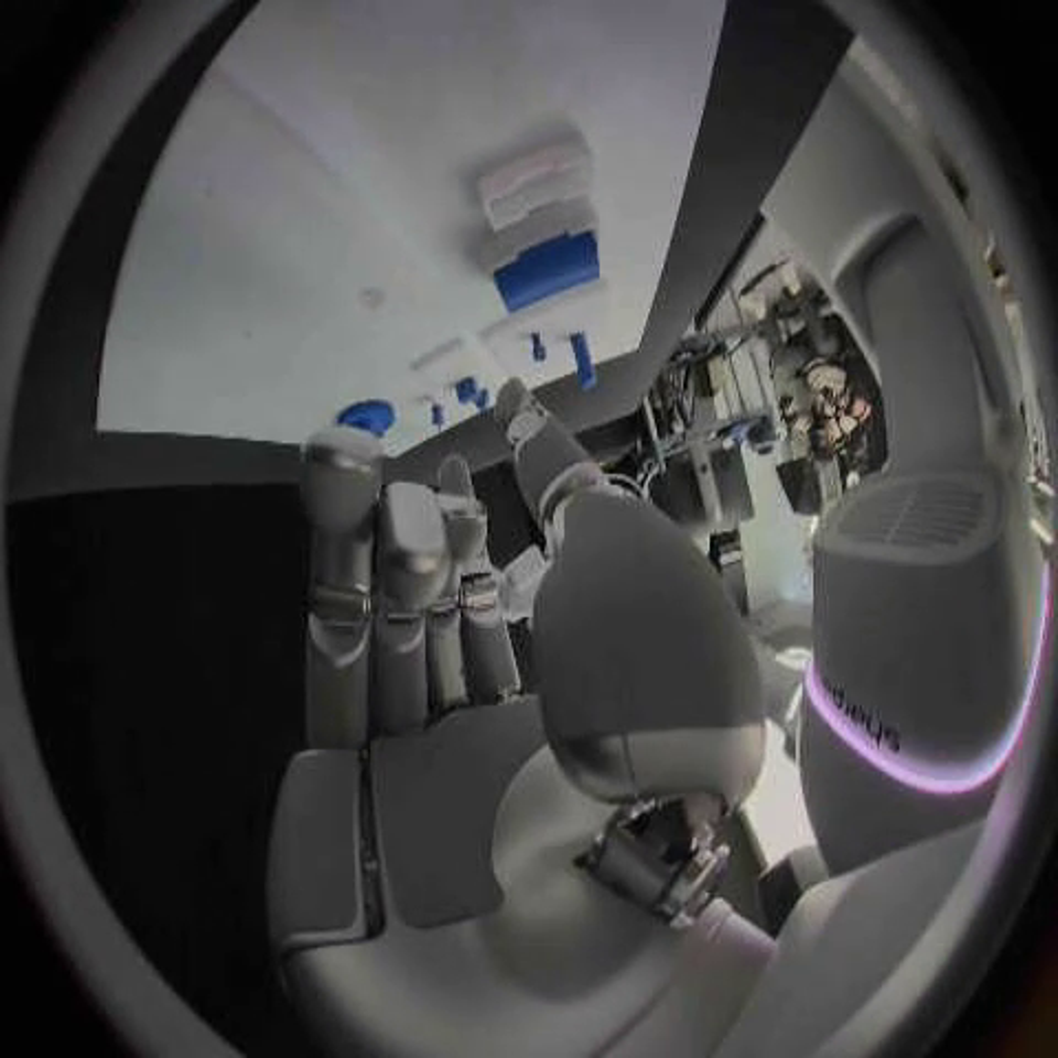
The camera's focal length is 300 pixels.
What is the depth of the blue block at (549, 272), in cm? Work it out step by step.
Physical span: about 2.6 cm
Edges: (539, 246), (557, 291)
Span in pixels = sqrt((557 - 539)^2 + (291 - 246)^2) = 48 px
Depth = focal length * physical span / span in pixels = 300 * 2.6 / 48 = 16.2 cm
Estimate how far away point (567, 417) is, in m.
0.583
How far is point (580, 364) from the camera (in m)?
0.269
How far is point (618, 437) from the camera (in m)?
1.496
